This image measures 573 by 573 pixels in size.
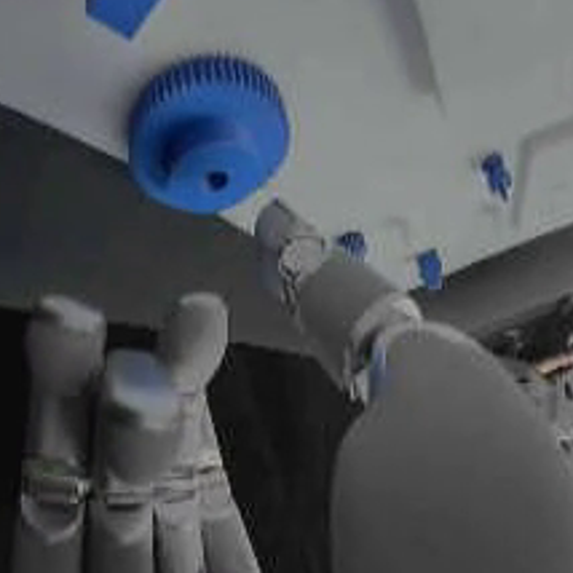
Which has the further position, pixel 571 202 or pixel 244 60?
pixel 571 202

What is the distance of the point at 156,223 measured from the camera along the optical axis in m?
0.199

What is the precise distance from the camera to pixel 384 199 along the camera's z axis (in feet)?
0.715

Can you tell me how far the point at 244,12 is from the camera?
105 millimetres

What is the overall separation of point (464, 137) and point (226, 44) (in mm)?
131

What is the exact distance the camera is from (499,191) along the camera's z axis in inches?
7.69

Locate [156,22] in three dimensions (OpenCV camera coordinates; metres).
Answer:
(-0.037, -0.066, 0.098)

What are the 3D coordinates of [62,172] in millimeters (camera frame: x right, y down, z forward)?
(-99, -46, 145)

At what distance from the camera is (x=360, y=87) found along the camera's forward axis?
14.2 centimetres

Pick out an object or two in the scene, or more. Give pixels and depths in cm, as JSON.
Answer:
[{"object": "blue gear", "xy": [204, 137], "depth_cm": 11.9}]

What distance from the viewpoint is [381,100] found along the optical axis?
14.9 centimetres

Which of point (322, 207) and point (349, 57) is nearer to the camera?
point (349, 57)

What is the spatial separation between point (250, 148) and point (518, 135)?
0.512 feet

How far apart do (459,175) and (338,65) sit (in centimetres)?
11.7

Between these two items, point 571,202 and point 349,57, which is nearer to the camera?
point 349,57

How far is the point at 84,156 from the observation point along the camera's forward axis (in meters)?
0.142

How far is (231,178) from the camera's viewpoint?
0.136m

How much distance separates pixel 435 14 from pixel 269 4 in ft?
0.165
